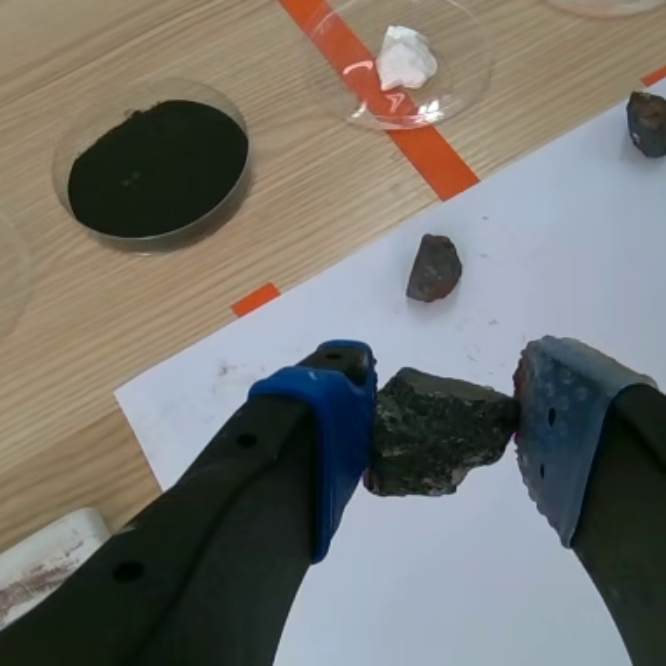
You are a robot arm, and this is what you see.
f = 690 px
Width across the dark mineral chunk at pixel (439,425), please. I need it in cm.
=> About 2.5 cm.
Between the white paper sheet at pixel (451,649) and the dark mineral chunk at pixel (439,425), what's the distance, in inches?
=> About 5.1 in.
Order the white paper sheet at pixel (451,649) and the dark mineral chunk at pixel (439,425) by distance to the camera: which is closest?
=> The dark mineral chunk.
